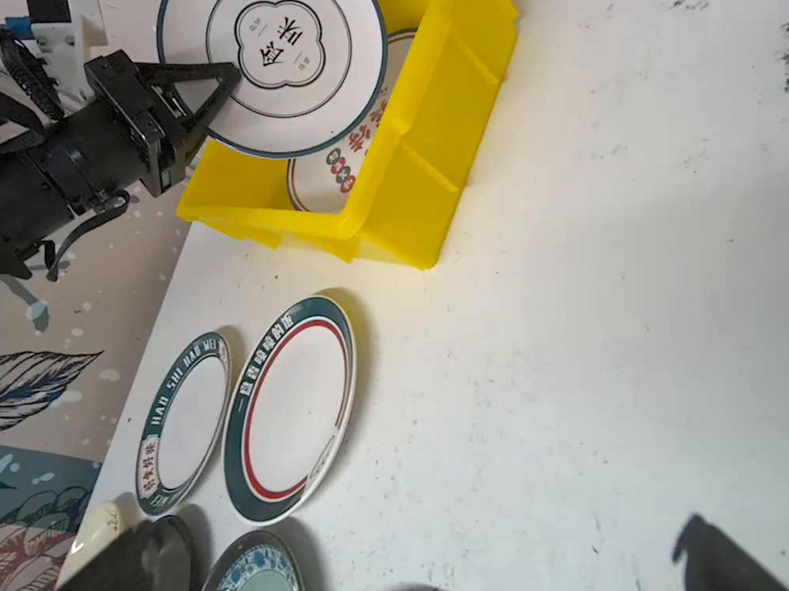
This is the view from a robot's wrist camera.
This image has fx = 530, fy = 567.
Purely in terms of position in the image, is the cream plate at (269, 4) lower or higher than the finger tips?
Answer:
Higher.
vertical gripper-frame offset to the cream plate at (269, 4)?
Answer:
Up by 2.4 inches.
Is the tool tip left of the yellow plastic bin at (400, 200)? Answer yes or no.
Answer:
No.
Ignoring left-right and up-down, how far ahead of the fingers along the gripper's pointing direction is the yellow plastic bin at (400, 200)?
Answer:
11.8 inches.
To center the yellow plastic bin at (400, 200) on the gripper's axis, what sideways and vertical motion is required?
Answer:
Left by 0.4 inches, down by 2.3 inches.
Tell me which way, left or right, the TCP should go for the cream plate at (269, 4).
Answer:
Left.
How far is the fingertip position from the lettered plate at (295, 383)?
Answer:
15.7 inches.
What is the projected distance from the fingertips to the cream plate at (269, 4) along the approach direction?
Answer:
16.1 inches.
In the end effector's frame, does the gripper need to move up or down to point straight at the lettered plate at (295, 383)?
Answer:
Down.
